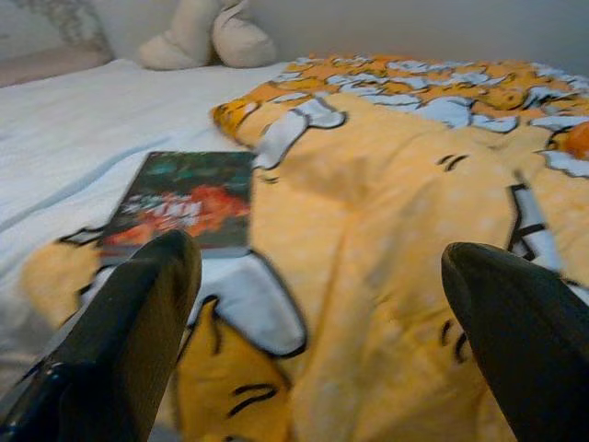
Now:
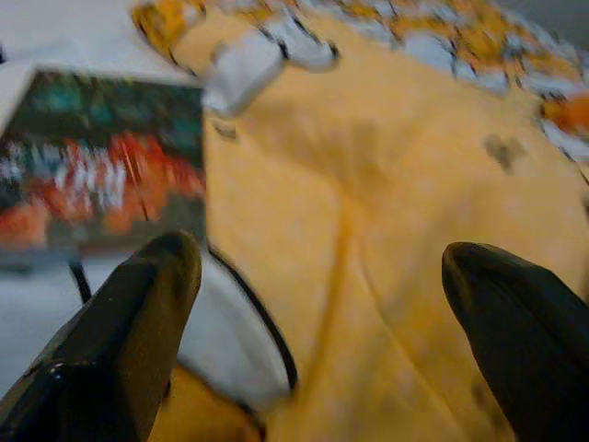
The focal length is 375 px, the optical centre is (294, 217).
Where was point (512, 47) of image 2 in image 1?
[537, 96]
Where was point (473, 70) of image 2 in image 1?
[489, 119]
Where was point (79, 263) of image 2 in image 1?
hidden
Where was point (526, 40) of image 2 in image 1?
[558, 90]
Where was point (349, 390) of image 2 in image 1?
[345, 340]
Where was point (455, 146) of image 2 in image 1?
[417, 163]
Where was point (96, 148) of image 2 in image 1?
[182, 194]
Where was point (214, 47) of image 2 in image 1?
[264, 127]
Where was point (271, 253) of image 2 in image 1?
[291, 249]
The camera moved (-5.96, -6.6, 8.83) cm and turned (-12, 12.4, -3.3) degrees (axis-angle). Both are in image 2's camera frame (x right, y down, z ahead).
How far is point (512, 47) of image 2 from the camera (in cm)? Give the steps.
Match in image 1: (537, 96)
Lens distortion: small
Without the rotation = (537, 96) rotated by (12, -12.4, 3.3) degrees = (458, 33)
Disparity in x = 458 - 512 = -54 px
Pixels from centre = 458 - 294 = 164 px
Depth = (focal length × move right - pixels from centre × move ahead) / disparity = (375 × (-5.96) - 164 × 8.83) / (-54) = (-2235 - 1448.12) / (-54) = -3683.12 / (-54) = 68.2 cm
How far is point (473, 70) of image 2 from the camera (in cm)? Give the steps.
Match in image 1: (489, 119)
Lens distortion: small
Without the rotation = (489, 119) rotated by (12, -12.4, 3.3) degrees = (412, 51)
Disparity in x = 412 - 473 = -61 px
Pixels from centre = 412 - 294 = 118 px
Depth = (focal length × move right - pixels from centre × move ahead) / disparity = (375 × (-5.96) - 118 × 8.83) / (-61) = (-2235 - 1041.94) / (-61) = -3276.94 / (-61) = 53.7 cm
